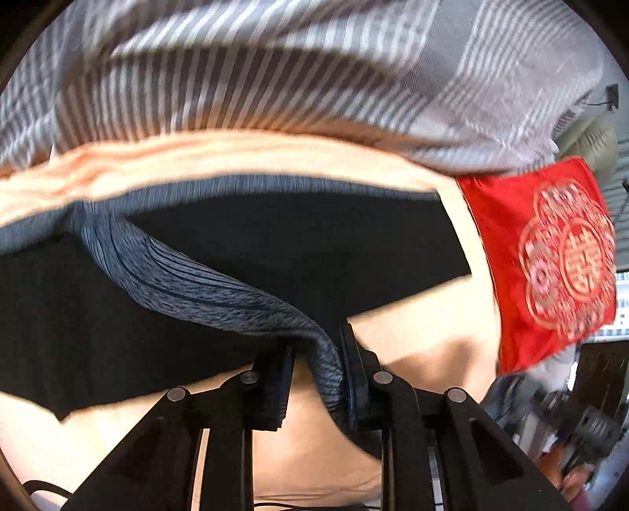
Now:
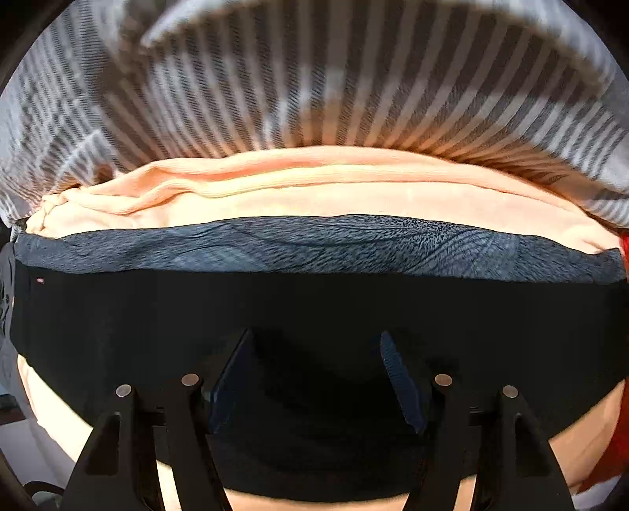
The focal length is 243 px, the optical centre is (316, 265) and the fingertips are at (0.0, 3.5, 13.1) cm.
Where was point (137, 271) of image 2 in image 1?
[64, 236]
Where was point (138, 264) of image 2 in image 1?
[65, 226]
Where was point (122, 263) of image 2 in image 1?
[55, 231]
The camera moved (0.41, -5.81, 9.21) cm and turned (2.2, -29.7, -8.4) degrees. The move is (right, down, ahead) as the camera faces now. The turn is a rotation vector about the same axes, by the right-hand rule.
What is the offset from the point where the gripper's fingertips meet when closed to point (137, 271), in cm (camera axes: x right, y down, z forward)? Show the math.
Same point in image 1: (64, 236)
Lens distortion: too large to triangulate
Depth by eye ~ 15.5 cm
Right of the camera ~ -14.4 cm
Down from the camera ~ 0.5 cm
From the fingertips = (right, down, depth) - fingertips = (-14.4, 0.5, 15.5) - (0.0, 3.5, 13.1) = (-14.4, -3.0, 2.4) cm
Is that point where the fingertips would close? no
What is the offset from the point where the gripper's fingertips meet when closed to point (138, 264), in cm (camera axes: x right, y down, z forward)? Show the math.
Same point in image 1: (65, 226)
Lens distortion: too large to triangulate
Depth by eye ~ 15.6 cm
Right of the camera ~ -14.2 cm
Down from the camera ~ -0.1 cm
From the fingertips = (right, down, depth) - fingertips = (-14.2, -0.1, 15.6) - (0.0, 3.5, 13.1) = (-14.2, -3.6, 2.5) cm
Is that point where the fingertips would close? no
